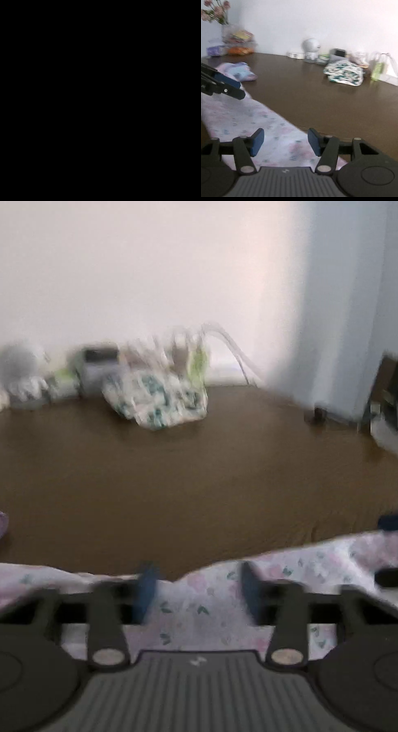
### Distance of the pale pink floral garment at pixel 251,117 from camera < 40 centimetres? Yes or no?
Yes.

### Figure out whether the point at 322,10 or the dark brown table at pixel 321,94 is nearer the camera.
The dark brown table at pixel 321,94.

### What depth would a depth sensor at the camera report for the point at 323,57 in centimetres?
67.3 centimetres.

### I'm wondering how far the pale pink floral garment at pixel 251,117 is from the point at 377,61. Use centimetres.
64.0 centimetres.

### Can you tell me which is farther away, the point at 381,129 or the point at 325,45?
The point at 325,45.

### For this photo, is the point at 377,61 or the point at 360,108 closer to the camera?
The point at 360,108.

